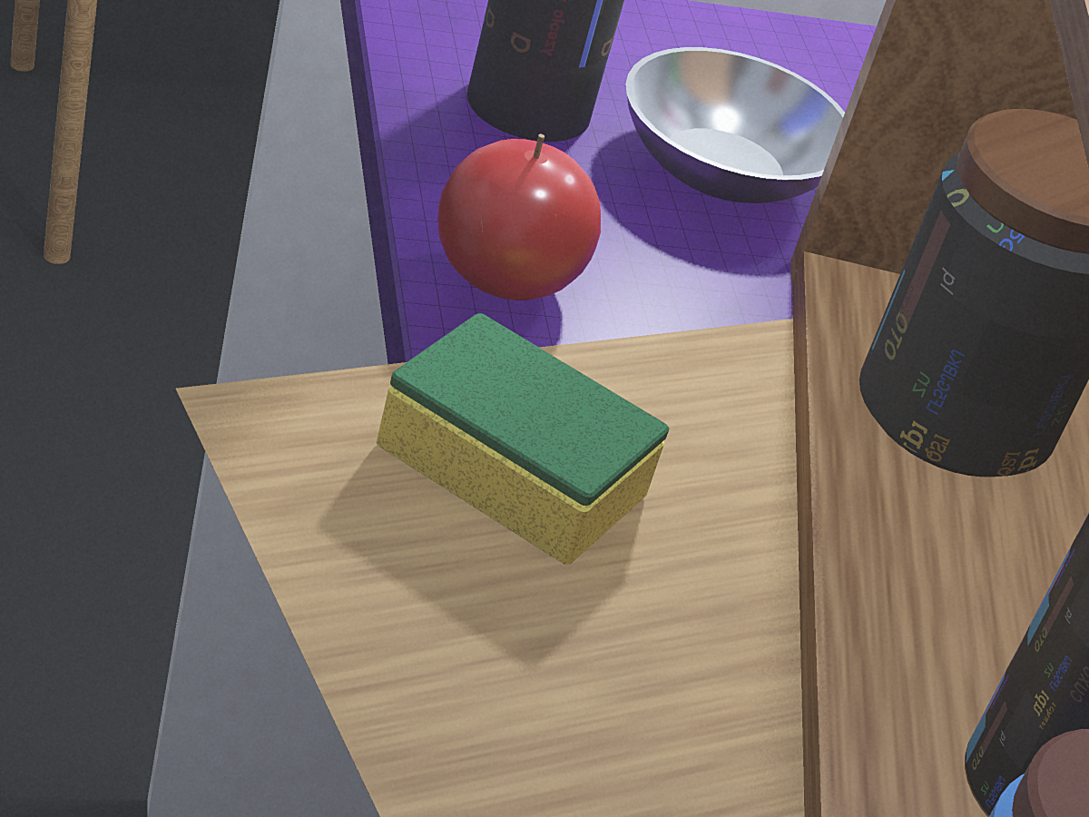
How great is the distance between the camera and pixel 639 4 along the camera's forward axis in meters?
1.104

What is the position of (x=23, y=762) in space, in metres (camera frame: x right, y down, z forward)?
(-0.428, 0.291, 1.731)

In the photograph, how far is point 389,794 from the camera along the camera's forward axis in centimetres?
65.8

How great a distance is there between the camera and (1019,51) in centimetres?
85.5

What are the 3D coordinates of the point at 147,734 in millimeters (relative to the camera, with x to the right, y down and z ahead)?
(-336, 276, 1783)

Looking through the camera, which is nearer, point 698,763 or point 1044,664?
point 1044,664

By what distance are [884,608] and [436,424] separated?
0.569 ft

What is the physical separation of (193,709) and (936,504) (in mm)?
954

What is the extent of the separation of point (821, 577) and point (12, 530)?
1.313 meters

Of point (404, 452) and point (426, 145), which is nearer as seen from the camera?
point (404, 452)

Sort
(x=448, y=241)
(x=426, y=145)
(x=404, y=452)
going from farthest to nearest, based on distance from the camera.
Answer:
1. (x=426, y=145)
2. (x=448, y=241)
3. (x=404, y=452)

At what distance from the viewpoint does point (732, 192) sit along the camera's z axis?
94.5 centimetres

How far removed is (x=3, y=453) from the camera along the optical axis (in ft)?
6.582

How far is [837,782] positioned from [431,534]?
0.562 feet

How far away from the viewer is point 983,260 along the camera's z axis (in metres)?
0.765

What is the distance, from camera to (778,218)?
3.189ft

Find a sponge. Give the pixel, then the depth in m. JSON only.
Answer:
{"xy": [521, 437], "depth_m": 0.751}

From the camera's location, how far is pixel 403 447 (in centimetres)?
77.5
